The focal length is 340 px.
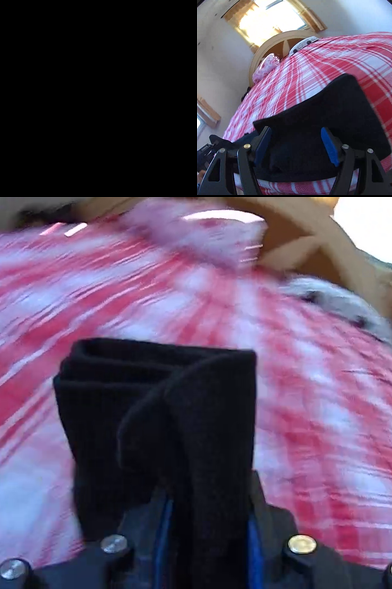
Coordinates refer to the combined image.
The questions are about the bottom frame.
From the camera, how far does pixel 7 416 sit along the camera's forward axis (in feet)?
0.834

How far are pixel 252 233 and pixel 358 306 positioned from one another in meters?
0.612

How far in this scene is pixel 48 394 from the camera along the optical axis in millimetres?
299

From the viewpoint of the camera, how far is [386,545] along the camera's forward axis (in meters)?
0.261

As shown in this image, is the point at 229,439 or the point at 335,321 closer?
the point at 229,439

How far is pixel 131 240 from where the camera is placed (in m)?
1.163

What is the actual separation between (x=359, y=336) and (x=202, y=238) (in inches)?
30.45

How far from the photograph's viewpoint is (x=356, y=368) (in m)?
0.829

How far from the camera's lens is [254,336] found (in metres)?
0.704

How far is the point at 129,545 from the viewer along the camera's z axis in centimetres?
7.8

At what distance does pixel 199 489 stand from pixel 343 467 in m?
0.339

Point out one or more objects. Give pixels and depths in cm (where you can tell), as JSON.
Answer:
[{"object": "pants", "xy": [159, 404]}, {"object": "pink pillow", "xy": [197, 231], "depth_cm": 122.1}]

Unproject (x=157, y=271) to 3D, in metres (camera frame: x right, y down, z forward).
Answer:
(-0.109, -0.335, 0.886)

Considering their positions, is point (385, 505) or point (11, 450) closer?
point (11, 450)

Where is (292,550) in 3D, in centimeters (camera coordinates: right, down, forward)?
(2.3, 3.8, 7.4)

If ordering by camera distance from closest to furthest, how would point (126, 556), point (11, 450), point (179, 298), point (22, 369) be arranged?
point (126, 556) < point (11, 450) < point (22, 369) < point (179, 298)

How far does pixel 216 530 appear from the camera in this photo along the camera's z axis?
0.316 feet

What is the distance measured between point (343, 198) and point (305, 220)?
29.7cm
